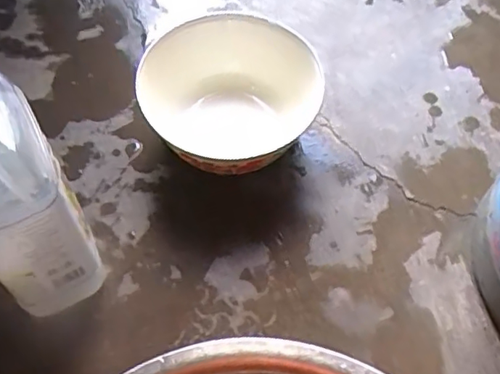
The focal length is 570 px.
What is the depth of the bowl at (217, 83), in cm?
57.8
